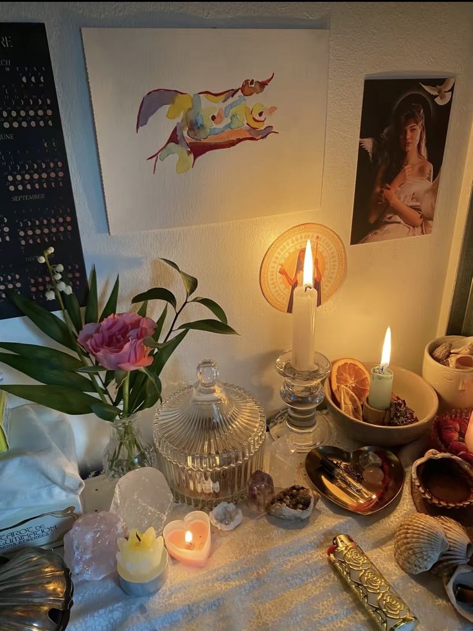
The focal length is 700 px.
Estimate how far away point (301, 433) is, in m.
0.68
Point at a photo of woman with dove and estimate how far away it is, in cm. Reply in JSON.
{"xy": [400, 159], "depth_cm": 63.3}
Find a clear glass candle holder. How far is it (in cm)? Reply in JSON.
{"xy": [303, 403], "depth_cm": 65.8}
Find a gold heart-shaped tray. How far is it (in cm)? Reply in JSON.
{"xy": [345, 490], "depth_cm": 61.4}
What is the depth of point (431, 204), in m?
0.67
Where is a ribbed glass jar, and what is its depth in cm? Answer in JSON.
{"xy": [209, 439], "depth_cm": 59.7}
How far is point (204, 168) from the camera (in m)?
0.58
